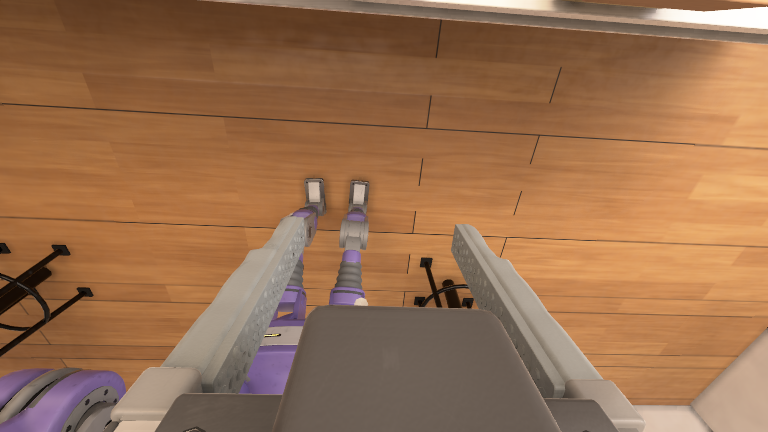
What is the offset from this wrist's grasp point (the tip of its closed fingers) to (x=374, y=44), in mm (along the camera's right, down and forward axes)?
(-32, -631, 941)

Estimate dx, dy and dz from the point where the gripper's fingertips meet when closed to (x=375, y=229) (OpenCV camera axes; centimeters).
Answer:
(-3.9, 5.6, 134.0)

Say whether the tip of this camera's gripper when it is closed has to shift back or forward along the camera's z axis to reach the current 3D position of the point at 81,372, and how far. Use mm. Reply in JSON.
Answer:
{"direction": "forward", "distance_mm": 140}

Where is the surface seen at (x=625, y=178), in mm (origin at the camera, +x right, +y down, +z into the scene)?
(1108, -172, 1406)

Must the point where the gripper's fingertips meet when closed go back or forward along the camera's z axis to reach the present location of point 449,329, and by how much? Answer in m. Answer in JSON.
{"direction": "back", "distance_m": 0.123}

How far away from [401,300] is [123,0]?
5.617ft

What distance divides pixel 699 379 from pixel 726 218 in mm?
1501

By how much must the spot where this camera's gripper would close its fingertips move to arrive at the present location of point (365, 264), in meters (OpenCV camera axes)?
(-0.095, 0.246, 1.449)

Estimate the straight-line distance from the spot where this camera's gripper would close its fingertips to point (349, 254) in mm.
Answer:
798

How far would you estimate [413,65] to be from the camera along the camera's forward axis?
3.763 feet

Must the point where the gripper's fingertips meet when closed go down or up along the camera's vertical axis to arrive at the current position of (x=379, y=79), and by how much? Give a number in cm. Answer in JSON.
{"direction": "up", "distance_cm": 53.0}

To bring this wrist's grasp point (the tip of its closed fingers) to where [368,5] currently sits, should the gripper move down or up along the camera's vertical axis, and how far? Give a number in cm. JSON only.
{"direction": "up", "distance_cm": 24.9}

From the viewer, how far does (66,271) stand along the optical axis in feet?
5.21

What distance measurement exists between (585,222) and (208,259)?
1.91 m

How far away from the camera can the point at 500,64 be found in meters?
1.15

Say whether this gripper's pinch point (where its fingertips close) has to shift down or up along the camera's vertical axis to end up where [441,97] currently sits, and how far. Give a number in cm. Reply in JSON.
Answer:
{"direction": "up", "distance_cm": 47.7}

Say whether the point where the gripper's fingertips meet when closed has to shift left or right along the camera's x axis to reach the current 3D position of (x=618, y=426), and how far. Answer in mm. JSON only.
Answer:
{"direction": "right", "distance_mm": 53}

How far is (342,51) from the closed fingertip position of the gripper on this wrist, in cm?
113.8

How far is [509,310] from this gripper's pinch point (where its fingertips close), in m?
0.08

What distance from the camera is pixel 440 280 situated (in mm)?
1688
